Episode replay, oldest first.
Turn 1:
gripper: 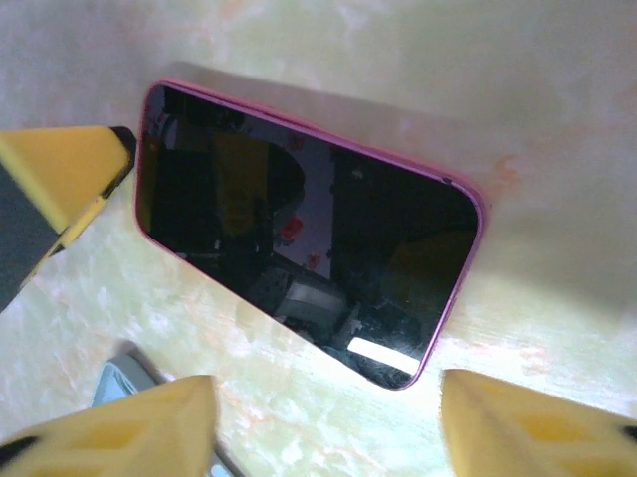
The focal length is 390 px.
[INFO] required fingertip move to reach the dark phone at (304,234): left: 1 cm, up: 1 cm, forward: 6 cm
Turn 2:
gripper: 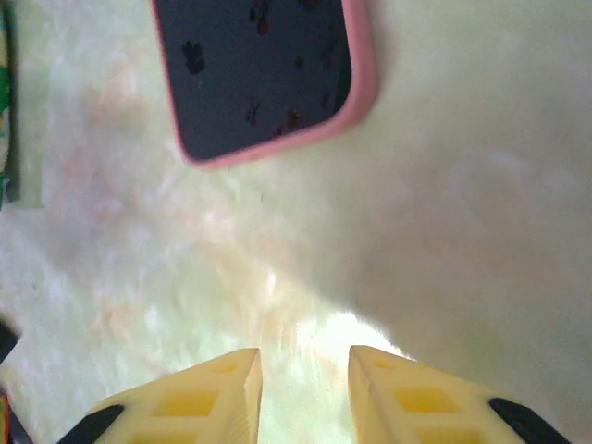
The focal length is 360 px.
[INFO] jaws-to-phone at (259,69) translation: left: 1 cm, up: 7 cm, forward: 4 cm
